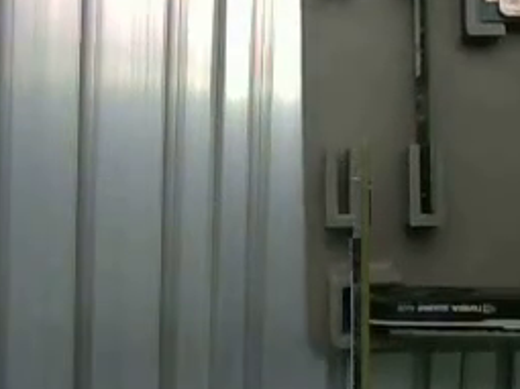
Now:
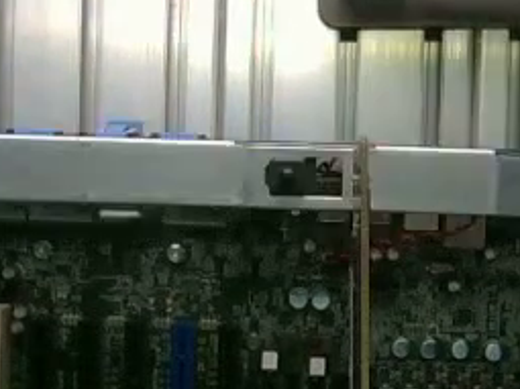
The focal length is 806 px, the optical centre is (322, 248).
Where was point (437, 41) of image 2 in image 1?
[425, 364]
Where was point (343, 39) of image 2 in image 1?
[332, 367]
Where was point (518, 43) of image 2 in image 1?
[506, 362]
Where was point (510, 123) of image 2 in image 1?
out of view
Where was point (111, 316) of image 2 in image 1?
out of view
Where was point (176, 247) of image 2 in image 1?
out of view
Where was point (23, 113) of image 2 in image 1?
out of view
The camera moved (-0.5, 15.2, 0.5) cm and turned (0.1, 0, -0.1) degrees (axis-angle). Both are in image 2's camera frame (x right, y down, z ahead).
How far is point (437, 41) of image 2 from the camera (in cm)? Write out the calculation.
Match in image 1: (425, 364)
Lens distortion: small
With the camera's turn undone = (425, 364) rotated by (-0.1, 0, 0.1) degrees = (425, 366)
Parallax in y = 366 - 41 = 325 px
Pixels from centre = 366 - 248 = 118 px
Depth = (focal length * move down - pixels from centre * move ahead) / parallax = (806 * 15.2 - 118 * 0.5) / 325 = (12251.2 - 59) / 325 = 12192.2 / 325 = 37.5 cm
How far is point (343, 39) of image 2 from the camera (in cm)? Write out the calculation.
Match in image 1: (332, 367)
Lens distortion: small
With the camera's turn undone = (332, 367) rotated by (-0.1, 0, 0.1) degrees = (332, 368)
Parallax in y = 368 - 39 = 329 px
Pixels from centre = 368 - 248 = 120 px
Depth = (focal length * move down - pixels from centre * move ahead) / parallax = (806 * 15.2 - 120 * 0.5) / 329 = (12251.2 - 60) / 329 = 12191.2 / 329 = 37.1 cm
